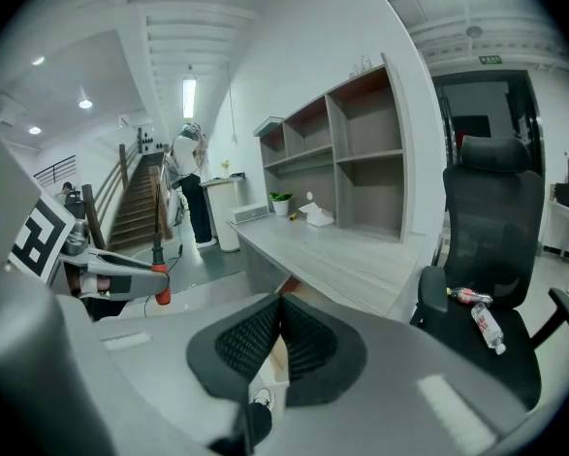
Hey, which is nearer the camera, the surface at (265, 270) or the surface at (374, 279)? the surface at (374, 279)
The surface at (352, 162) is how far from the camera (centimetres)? approximately 52.5 cm
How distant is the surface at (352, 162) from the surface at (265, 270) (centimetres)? approximately 95.7 cm
